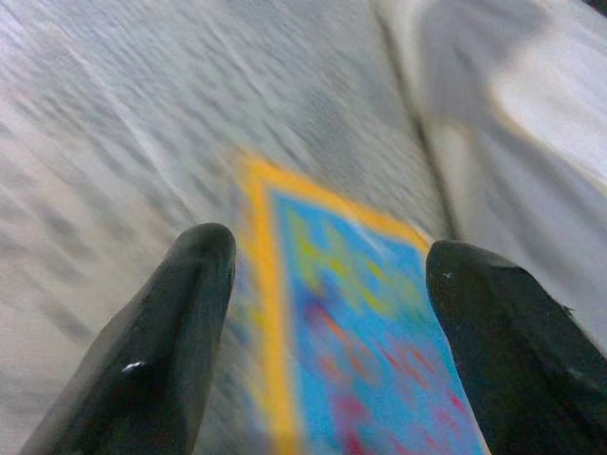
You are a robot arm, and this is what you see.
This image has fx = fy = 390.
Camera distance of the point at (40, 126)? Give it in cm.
12.9 cm
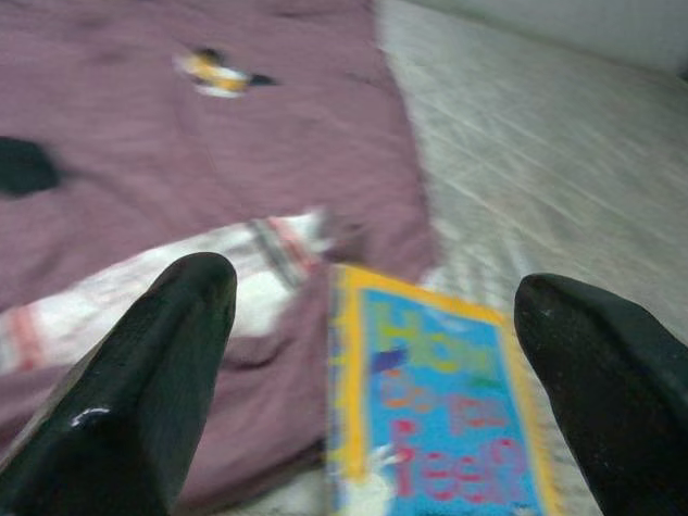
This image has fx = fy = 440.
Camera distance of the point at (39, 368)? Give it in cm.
23.4 cm
